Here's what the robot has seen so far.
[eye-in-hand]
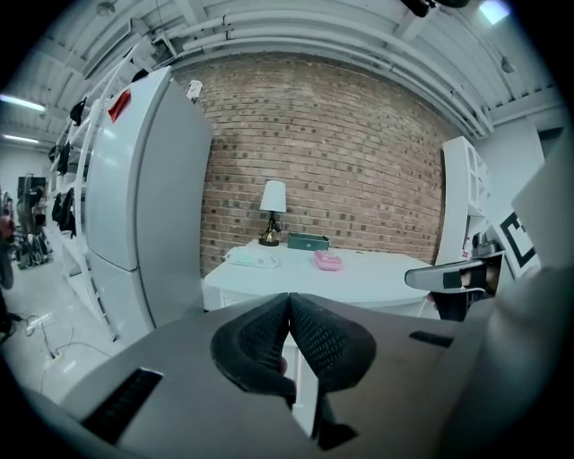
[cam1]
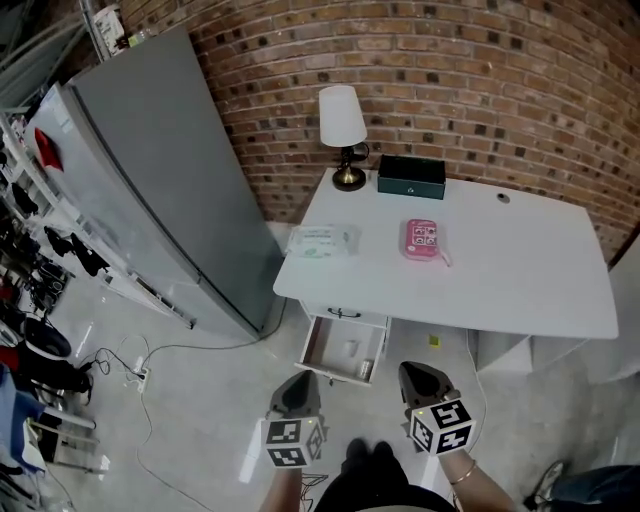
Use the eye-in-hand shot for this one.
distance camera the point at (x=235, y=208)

931 millimeters

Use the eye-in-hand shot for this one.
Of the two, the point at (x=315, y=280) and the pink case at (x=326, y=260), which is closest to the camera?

the point at (x=315, y=280)

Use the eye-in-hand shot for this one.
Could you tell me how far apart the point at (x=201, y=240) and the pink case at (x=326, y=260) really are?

933 millimeters

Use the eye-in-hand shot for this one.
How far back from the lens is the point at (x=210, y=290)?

950 millimeters

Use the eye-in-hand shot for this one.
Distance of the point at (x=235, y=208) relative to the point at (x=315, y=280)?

751 millimeters

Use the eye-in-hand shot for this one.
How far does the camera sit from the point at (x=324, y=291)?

369 millimeters

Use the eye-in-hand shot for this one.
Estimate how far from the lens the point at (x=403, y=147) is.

901 millimeters

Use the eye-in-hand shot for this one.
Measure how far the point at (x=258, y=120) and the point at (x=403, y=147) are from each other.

1276 millimeters

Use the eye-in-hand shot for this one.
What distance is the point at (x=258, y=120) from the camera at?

862 millimeters

